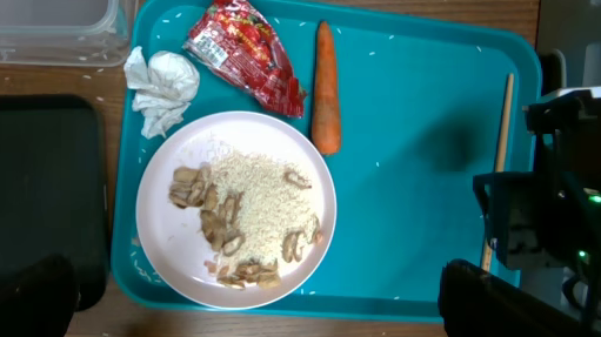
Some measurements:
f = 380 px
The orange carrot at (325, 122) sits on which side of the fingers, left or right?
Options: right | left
right
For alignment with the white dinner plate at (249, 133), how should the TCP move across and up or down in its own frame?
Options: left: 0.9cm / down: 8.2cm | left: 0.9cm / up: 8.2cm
left: 0.9cm / down: 8.2cm
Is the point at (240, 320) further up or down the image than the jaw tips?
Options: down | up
down
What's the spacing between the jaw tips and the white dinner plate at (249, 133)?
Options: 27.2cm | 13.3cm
27.2cm
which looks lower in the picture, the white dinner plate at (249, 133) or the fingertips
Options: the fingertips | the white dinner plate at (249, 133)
the fingertips
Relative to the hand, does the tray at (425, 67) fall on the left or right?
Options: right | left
right
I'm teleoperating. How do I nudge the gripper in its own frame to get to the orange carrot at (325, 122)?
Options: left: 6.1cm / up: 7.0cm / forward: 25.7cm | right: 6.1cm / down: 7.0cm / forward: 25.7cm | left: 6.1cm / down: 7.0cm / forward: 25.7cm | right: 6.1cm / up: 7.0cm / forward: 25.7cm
right: 6.1cm / down: 7.0cm / forward: 25.7cm
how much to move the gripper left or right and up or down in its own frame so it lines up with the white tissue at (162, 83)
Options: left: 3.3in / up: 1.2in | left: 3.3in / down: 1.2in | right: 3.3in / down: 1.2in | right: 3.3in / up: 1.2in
left: 3.3in / down: 1.2in
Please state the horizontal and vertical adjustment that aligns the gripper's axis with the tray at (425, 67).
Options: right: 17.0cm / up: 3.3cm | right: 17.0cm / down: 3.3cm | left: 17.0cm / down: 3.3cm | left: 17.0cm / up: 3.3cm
right: 17.0cm / down: 3.3cm
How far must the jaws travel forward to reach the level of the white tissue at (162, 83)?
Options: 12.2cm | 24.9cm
24.9cm
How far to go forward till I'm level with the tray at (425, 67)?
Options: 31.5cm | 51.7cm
31.5cm
